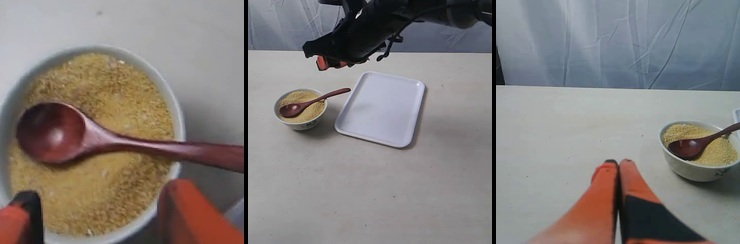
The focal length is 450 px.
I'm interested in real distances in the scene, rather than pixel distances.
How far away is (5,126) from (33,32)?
0.363 ft

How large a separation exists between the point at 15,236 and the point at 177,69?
9.79 inches

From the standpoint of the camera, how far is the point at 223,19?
0.326m

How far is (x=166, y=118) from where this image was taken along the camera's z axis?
0.876 feet

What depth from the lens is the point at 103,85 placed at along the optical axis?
0.934 ft

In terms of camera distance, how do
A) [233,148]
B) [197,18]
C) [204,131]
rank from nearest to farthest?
[233,148]
[204,131]
[197,18]

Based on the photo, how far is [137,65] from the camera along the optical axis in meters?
0.276

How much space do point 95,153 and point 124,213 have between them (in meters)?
0.040

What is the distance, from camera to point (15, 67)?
1.188 feet

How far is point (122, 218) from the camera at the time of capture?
254mm

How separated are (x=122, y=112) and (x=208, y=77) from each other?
7.6 centimetres

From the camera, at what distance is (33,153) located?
11.08 inches

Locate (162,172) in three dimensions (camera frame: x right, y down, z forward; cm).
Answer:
(2.3, 2.8, 25.5)

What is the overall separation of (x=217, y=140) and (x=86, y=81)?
0.312 feet

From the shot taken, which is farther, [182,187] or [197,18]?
[197,18]

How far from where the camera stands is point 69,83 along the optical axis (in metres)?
0.291

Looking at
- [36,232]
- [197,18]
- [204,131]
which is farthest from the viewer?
[197,18]

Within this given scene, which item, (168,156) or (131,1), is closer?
(168,156)

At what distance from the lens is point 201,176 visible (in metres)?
0.299

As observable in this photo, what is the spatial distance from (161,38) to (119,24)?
0.037m

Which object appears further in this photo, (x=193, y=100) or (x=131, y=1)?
(x=131, y=1)

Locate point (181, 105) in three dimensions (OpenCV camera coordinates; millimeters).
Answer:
(41, -12, 316)

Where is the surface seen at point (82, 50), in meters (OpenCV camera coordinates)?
(-0.025, -0.046, 0.287)
